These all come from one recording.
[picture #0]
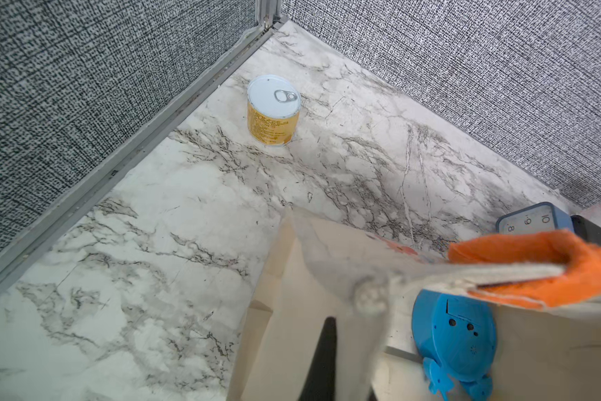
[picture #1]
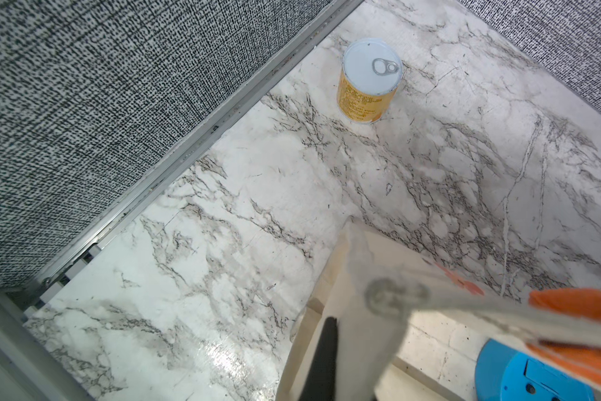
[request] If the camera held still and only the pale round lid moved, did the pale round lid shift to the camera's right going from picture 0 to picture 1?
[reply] yes
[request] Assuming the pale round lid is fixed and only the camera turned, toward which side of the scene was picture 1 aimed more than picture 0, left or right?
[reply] left
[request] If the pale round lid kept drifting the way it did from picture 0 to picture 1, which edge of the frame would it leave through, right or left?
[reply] right
